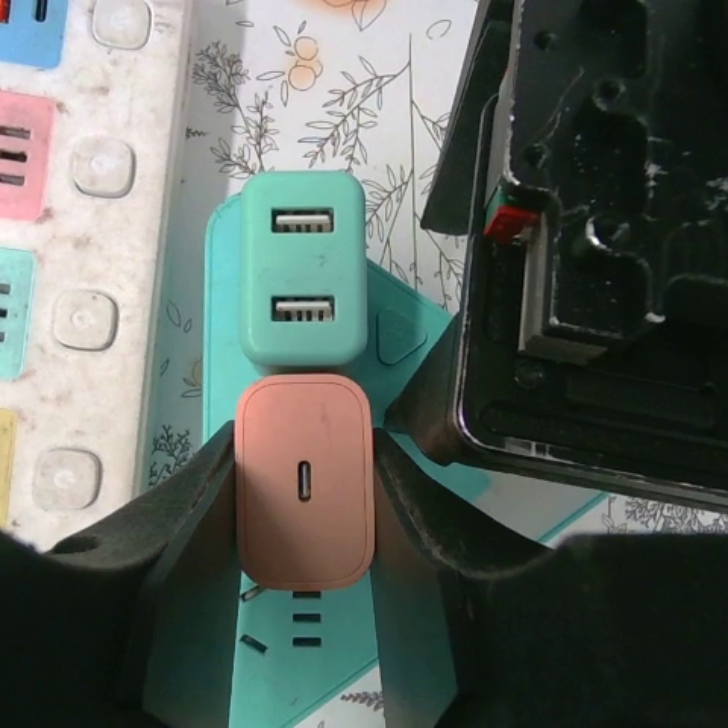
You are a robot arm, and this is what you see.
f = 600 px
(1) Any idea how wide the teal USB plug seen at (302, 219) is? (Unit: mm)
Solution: 25 mm.
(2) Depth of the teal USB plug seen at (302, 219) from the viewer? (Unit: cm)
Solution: 12.1 cm.
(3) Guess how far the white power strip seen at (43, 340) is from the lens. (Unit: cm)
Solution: 15.6 cm.
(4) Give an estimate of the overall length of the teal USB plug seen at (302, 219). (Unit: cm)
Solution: 4.0 cm.
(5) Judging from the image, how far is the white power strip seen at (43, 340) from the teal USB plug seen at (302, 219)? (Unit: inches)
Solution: 3.2 in.
